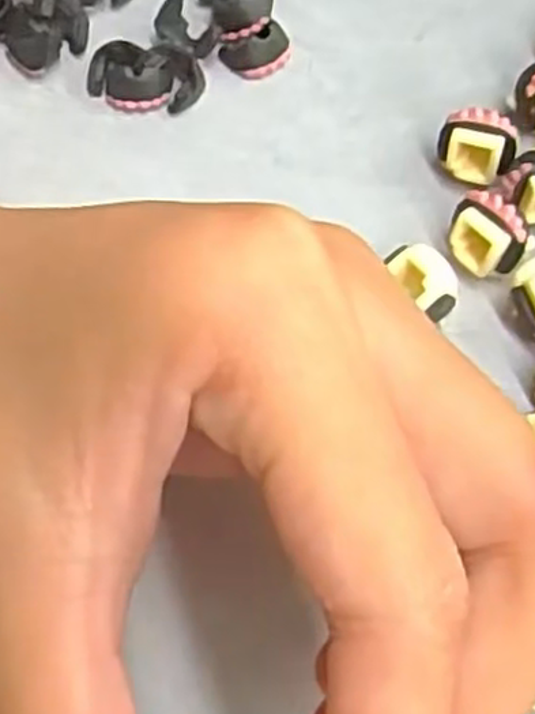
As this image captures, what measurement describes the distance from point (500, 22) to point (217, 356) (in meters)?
0.16

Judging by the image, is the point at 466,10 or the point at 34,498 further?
the point at 466,10

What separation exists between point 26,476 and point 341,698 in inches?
1.76

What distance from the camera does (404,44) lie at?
0.22m

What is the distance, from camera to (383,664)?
0.349ft

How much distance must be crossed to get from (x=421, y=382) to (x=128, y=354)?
0.04m

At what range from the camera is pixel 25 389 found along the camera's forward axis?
4.62 inches

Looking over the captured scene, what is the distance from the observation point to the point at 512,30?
224 millimetres

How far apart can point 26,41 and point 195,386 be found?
14.6cm

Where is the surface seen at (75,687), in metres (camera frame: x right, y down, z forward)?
(-0.022, 0.037, 0.112)

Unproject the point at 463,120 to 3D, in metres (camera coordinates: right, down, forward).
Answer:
(0.041, -0.050, 0.196)

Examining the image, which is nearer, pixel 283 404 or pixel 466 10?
pixel 283 404

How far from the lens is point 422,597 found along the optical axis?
10.6 centimetres

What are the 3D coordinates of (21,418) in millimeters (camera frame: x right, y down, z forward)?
(-30, 7, 118)

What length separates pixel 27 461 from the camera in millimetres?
117

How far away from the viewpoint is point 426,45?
223 mm

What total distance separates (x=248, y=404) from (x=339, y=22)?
149mm

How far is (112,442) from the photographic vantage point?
0.11 meters

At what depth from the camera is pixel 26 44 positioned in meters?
0.22

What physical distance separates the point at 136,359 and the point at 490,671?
5.5 centimetres
